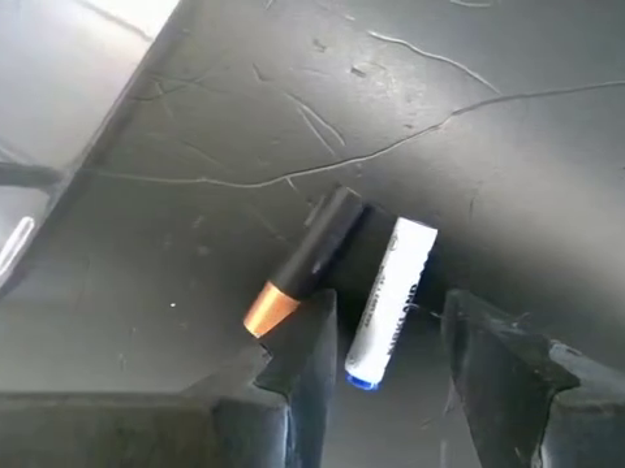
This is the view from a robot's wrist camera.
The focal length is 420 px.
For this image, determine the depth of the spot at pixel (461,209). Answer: Around 10.1cm.
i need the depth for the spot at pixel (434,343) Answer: Around 10.4cm.
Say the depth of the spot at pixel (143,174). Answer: Around 11.3cm.
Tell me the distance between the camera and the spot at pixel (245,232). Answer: Around 11.0cm.
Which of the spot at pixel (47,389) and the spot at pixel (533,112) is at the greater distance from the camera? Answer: The spot at pixel (47,389).
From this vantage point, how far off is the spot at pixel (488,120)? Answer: Around 9.9cm.
